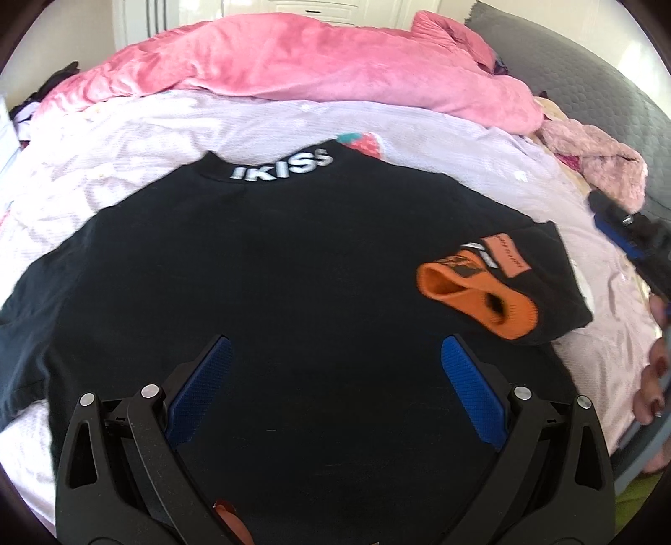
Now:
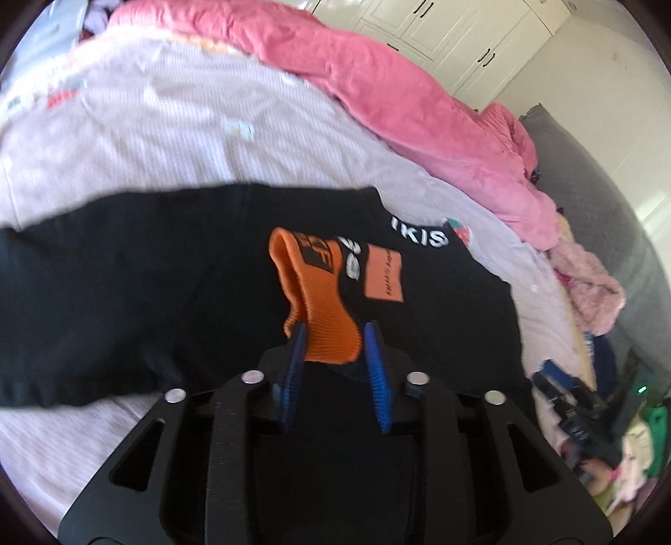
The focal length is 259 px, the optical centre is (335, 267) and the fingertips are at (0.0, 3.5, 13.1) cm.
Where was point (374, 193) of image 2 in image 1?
[207, 156]
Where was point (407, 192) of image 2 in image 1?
[276, 132]
